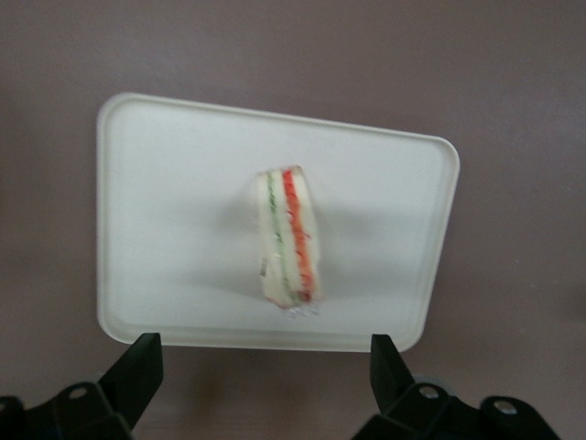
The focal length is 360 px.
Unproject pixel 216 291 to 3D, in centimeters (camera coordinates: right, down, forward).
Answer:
(-8.9, 7.5, 40.2)

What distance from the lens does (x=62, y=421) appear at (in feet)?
0.30

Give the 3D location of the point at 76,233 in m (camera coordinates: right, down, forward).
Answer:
(-0.228, 0.009, 0.367)

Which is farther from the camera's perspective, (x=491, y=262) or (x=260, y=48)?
(x=491, y=262)

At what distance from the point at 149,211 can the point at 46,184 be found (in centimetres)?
10.1

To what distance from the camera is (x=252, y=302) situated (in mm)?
412

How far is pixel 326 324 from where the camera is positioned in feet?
1.42

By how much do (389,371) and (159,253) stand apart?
0.32 metres

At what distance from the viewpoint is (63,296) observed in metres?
0.38

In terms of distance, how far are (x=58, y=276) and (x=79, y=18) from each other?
254 mm

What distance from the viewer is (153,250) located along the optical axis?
1.250ft

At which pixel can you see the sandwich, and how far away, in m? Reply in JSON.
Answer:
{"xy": [287, 236], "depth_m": 0.362}

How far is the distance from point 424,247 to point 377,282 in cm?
7.0

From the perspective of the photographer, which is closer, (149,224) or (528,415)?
(528,415)

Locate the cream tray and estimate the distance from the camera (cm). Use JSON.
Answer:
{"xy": [174, 174], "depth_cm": 36.5}

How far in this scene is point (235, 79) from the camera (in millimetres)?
351

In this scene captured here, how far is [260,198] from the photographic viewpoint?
0.38m

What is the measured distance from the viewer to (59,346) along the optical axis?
394 mm

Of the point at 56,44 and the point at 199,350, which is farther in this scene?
the point at 199,350
